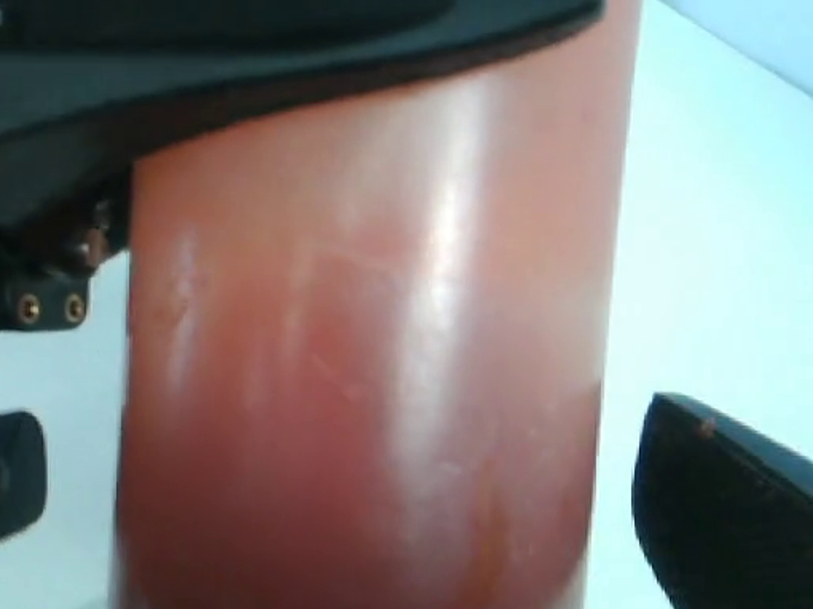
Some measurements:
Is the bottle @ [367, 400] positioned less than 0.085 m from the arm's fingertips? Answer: Yes
